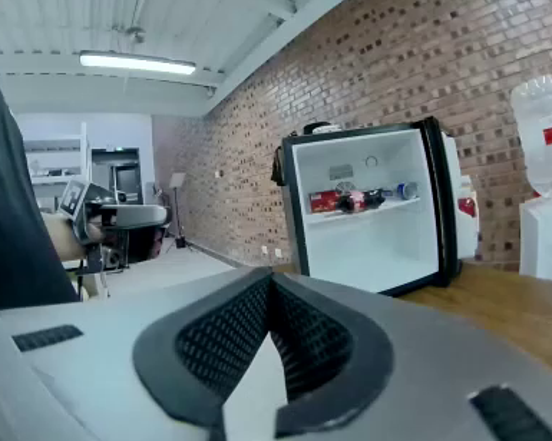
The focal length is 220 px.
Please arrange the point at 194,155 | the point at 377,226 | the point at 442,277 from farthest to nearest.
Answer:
the point at 194,155 → the point at 377,226 → the point at 442,277

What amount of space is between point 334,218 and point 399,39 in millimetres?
1350

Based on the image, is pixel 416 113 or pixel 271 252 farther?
pixel 271 252

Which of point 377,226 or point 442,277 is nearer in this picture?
point 442,277

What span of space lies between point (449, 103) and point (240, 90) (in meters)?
2.364

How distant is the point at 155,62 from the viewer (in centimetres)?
160.1

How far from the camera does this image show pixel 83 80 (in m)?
2.032

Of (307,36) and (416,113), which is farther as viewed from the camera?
(307,36)

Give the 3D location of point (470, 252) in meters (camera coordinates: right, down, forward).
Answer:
(0.569, 0.128, 0.527)

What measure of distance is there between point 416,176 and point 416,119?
0.815 meters

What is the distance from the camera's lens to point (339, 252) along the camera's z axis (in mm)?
786

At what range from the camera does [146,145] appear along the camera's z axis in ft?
15.418

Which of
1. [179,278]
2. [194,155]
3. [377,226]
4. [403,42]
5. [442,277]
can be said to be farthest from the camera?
[194,155]

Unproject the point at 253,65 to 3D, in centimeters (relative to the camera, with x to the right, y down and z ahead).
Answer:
(-28.2, -181.4, 210.0)

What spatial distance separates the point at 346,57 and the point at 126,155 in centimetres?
539.1

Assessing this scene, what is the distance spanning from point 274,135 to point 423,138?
1.794 meters

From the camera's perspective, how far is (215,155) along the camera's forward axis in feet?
10.839

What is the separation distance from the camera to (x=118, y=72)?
2.120m

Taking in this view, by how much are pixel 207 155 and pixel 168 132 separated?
1.820 meters

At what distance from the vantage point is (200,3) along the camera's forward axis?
51.55 inches

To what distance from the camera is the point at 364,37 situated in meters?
1.113

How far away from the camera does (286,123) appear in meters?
1.952

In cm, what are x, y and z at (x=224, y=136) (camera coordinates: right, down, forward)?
(-77.5, -121.4, 296.3)
